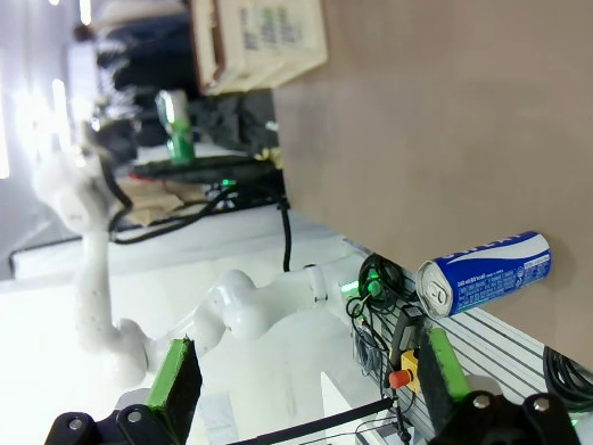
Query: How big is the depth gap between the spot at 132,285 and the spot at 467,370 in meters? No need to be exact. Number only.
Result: 1.03
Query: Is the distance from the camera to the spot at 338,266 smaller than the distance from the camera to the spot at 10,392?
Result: yes
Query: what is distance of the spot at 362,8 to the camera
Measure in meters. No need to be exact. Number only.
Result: 0.58
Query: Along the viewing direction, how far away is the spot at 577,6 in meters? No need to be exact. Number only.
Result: 0.25
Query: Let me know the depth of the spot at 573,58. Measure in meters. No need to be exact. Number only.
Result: 0.27
